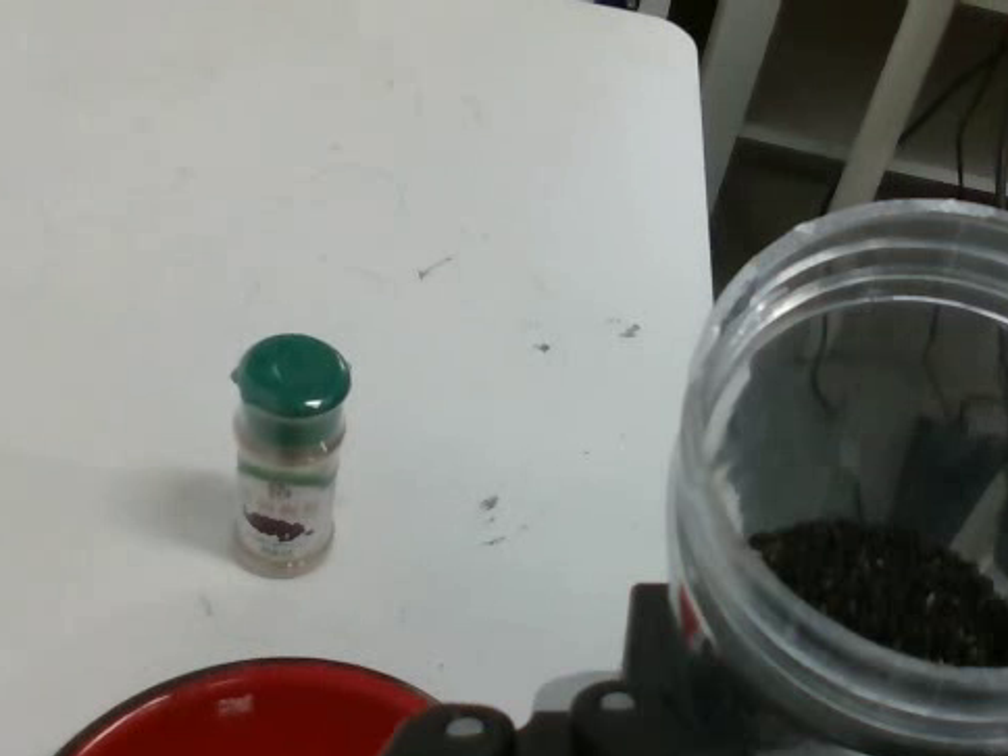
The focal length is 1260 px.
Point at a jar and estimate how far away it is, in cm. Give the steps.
Pixel: (292, 375)
Edge pixels: (238, 455), (338, 455)
Size in the image = 338 − 238 = 100 px
Real size ≈ 3.3 cm
Distance from the camera = focal length × real size ÷ size in the image = 1260 × 3.3 ÷ 100 = 41.6 cm
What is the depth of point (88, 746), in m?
0.373
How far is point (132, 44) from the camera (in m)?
0.656
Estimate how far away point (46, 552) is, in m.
0.472
